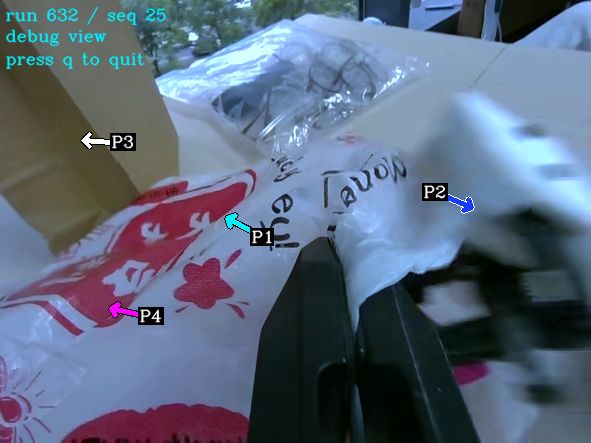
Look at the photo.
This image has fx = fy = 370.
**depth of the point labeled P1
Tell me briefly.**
Maybe 0.127 metres.

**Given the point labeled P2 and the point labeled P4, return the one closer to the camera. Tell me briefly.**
That would be the point labeled P2.

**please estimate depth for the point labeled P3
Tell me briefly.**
It's roughly 0.243 metres from the lens.

